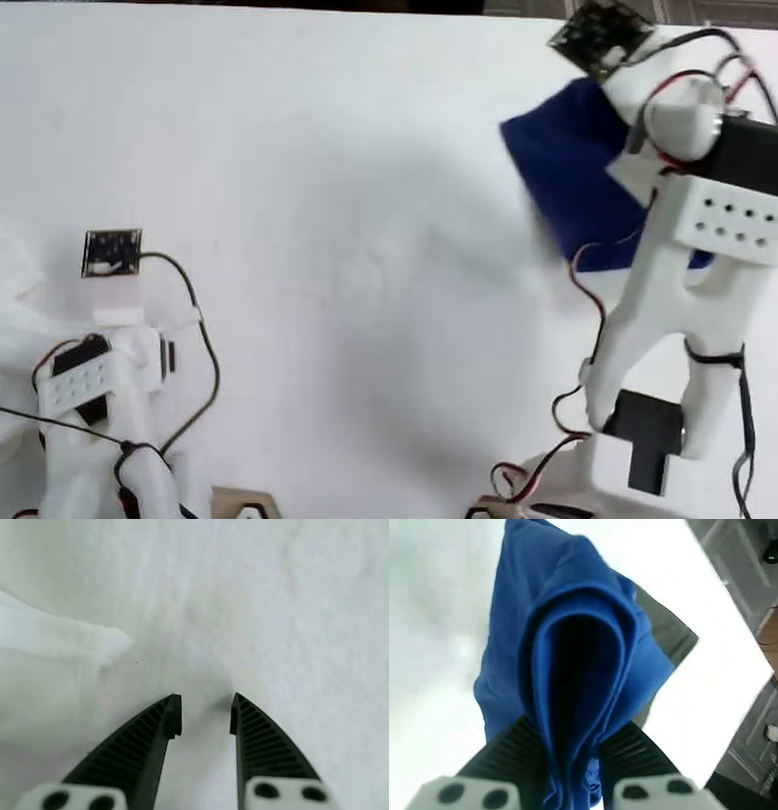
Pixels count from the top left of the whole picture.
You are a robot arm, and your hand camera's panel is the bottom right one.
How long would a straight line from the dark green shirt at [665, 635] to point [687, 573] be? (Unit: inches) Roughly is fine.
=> 4 inches
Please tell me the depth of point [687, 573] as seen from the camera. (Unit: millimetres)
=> 377 millimetres
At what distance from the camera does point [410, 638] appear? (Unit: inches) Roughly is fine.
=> 10 inches
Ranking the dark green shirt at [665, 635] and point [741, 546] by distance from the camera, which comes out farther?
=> Point [741, 546]
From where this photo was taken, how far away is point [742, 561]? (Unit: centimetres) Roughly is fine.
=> 146 centimetres
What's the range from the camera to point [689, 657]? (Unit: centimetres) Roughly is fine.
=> 40 centimetres
